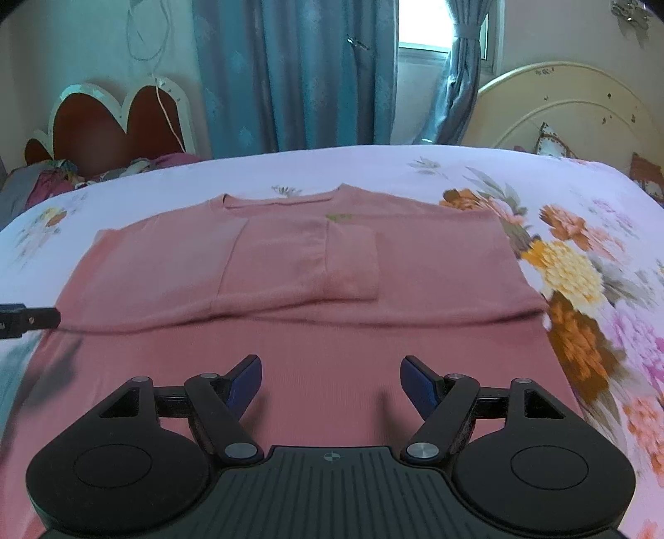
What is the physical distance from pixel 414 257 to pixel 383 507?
0.283 metres

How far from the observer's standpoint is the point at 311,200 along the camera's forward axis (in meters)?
0.405

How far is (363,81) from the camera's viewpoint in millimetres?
1080

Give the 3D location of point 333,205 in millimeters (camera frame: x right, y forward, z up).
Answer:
(5, 391, 104)

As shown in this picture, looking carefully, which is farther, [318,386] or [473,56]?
[473,56]

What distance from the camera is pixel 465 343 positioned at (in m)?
0.226

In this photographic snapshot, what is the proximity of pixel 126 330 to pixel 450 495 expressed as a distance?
29.2 cm

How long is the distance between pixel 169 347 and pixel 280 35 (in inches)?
51.82

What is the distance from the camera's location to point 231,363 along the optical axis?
0.221 meters

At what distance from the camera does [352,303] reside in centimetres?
26.3

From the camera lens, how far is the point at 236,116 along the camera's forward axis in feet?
3.926

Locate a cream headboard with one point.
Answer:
(572, 111)

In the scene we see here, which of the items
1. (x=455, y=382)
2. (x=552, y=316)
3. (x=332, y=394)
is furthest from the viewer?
(x=552, y=316)

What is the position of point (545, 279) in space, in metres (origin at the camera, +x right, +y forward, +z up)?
(0.244, 0.286, 0.008)

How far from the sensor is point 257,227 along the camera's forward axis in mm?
358

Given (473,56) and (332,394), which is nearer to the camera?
(332,394)

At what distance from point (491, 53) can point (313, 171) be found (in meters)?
1.339

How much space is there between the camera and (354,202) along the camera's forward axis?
0.393m
